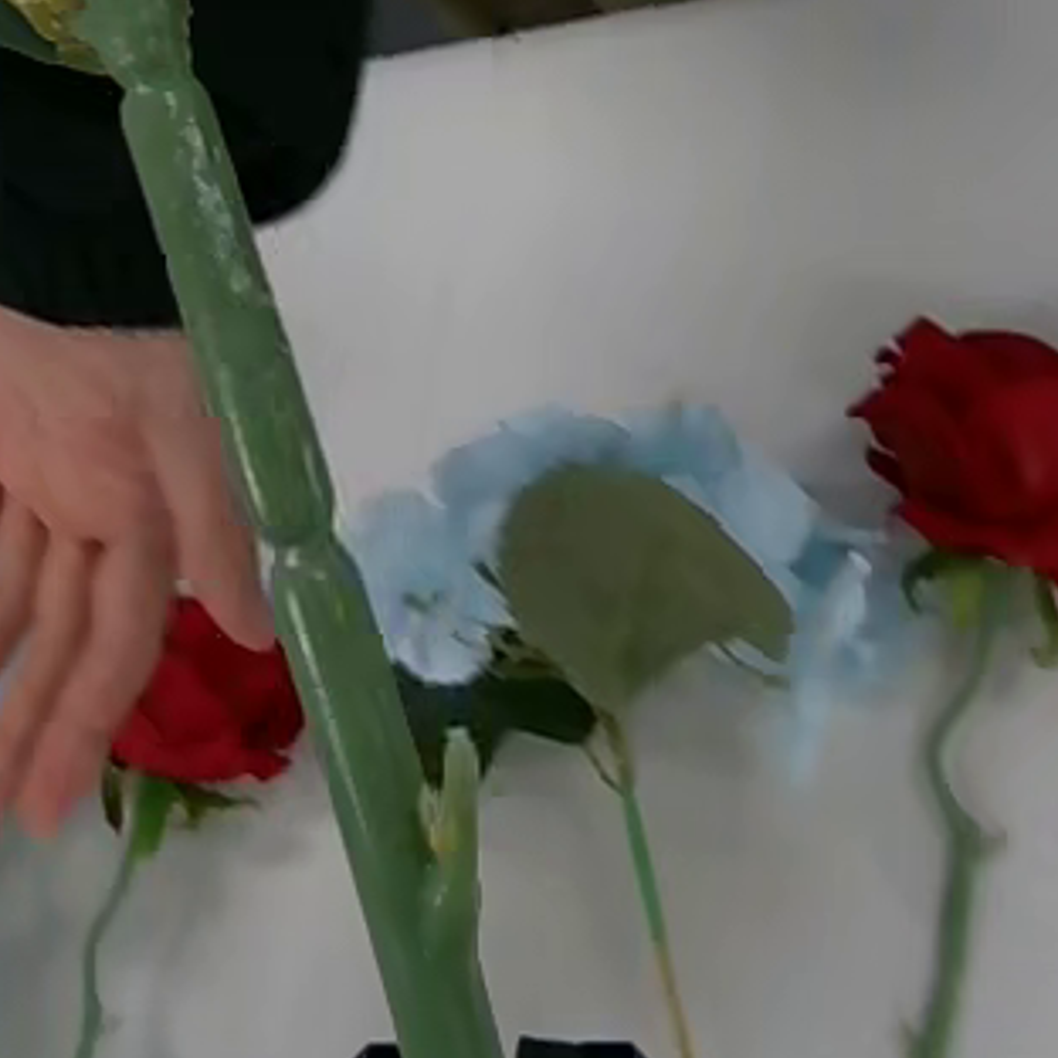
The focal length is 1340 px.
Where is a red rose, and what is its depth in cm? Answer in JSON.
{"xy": [1019, 452], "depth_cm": 34.1}
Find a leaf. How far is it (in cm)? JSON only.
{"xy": [612, 588], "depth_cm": 36.1}
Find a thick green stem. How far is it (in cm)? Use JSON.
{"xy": [964, 842], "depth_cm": 36.7}
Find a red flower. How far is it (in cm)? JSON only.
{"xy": [205, 707], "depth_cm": 44.8}
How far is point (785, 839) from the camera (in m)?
0.393
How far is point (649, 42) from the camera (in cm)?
53.2
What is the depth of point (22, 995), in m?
0.506
